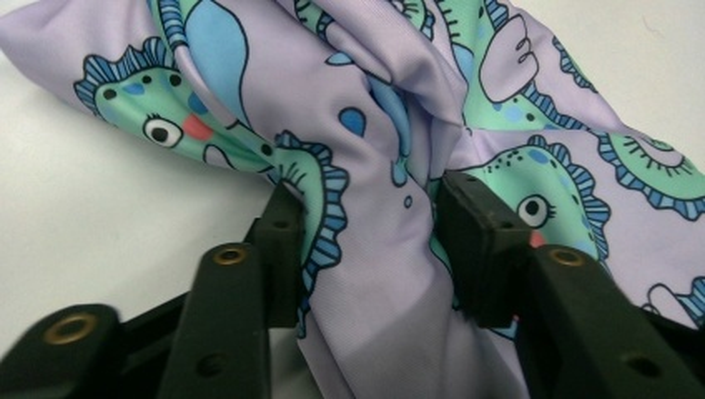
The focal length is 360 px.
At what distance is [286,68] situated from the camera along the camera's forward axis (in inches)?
3.16

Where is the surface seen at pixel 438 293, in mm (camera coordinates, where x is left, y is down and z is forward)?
(-19, 21, 79)

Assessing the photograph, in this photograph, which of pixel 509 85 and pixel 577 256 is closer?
pixel 577 256

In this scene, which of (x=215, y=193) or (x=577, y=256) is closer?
(x=577, y=256)

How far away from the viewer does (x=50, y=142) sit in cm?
10.0

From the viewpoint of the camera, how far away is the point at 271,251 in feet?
0.241

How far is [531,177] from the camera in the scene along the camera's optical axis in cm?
8.9

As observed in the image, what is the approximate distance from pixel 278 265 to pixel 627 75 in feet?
0.581

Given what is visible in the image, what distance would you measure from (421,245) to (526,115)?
4.8 centimetres

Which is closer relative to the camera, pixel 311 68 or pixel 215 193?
pixel 311 68

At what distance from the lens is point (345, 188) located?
0.078 meters

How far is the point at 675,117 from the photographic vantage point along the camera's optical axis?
157mm

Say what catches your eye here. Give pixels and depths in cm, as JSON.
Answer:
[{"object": "cloth", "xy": [374, 158], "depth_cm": 7.8}]

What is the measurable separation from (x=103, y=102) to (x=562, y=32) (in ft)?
0.587

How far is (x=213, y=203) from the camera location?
0.104 m

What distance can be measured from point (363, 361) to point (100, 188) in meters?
0.085

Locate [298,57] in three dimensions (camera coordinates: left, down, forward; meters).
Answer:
(0.012, -0.032, 0.081)

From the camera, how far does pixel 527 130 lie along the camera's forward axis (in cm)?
9.7
